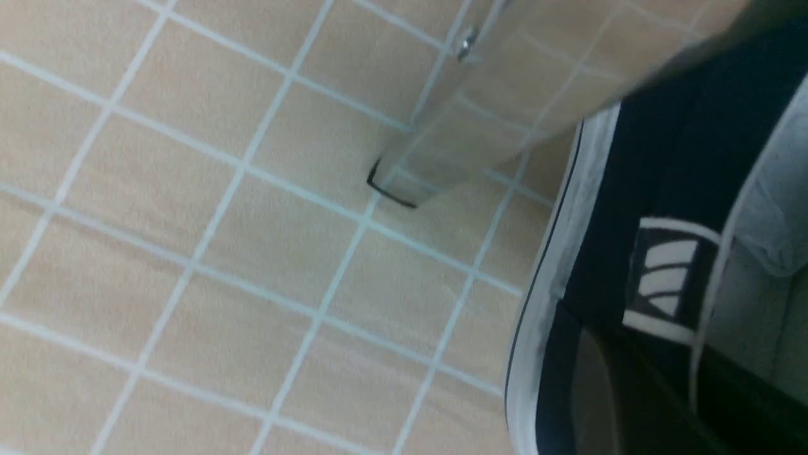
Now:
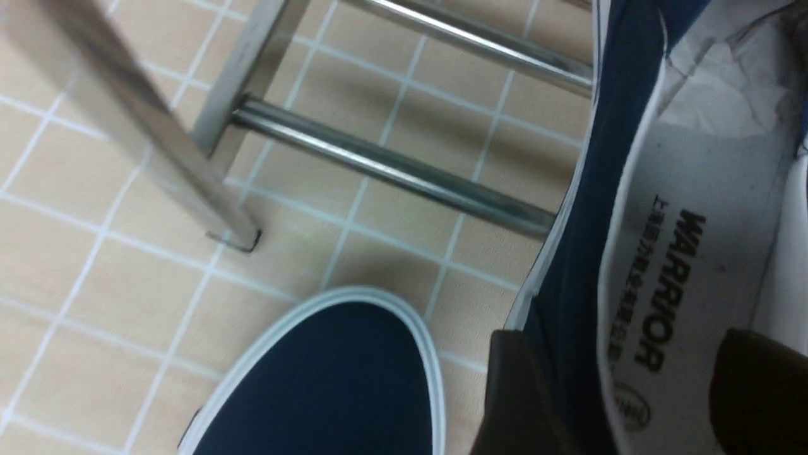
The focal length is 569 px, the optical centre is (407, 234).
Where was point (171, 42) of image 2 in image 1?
out of view
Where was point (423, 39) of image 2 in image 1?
out of view
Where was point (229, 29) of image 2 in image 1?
out of view
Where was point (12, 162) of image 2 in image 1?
[126, 50]
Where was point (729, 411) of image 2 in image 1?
on the gripper
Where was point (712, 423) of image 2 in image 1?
on the gripper
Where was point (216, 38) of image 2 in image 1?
out of view
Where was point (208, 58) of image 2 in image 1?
out of view
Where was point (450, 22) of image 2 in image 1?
out of view
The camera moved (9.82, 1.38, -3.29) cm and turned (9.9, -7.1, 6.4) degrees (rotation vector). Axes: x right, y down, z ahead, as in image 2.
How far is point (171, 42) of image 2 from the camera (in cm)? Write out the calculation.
In image 1: out of view, so can't triangulate
Estimated depth ≈ 27.9 cm
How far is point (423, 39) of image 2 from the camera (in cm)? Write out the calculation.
In image 1: out of view, so can't triangulate
Estimated depth ≈ 29.4 cm
